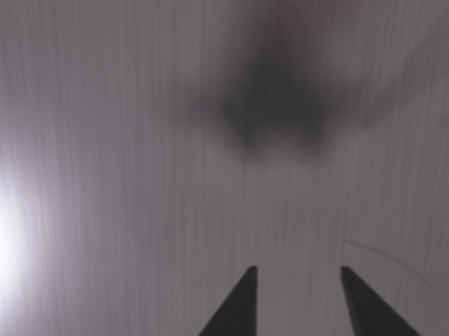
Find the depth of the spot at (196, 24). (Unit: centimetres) 17.3 cm
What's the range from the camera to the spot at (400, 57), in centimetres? 17.3 cm
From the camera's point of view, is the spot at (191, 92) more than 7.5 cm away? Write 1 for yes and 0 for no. 1
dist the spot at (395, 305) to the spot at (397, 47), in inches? 3.6 in
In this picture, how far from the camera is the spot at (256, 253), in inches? 7.8 in
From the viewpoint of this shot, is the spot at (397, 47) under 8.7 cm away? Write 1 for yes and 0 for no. 0
